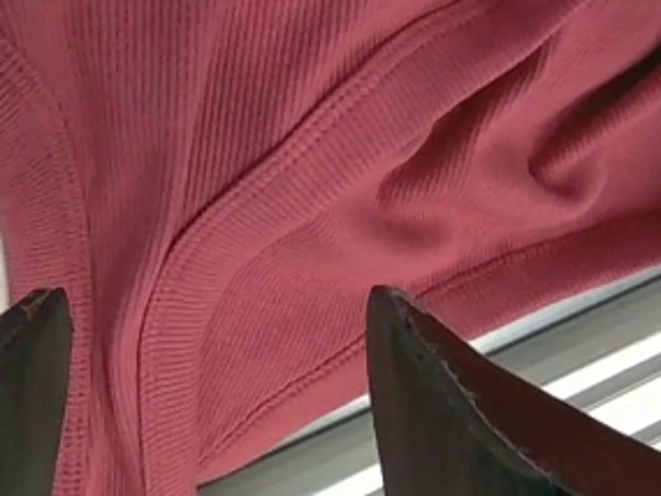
From the camera, how far is the spot at column 374, row 28? -> 183 millimeters
Along the viewing direction, how far away is the spot at column 397, row 351? -> 126 millimeters
is the spot at column 38, row 17 further away than 99 millimeters from cam
(Y/N) -> Y
The spot at column 488, row 492 and the spot at column 42, row 33: which is further from the camera? -> the spot at column 42, row 33
does the camera sit more than 200 millimeters from the spot at column 543, row 473
(Y/N) -> N
the depth at the spot at column 594, row 114? -> 249 millimeters
Not the pixel distance, the real one: how far is the spot at column 543, row 473 from the spot at column 38, row 17? -> 112 millimeters
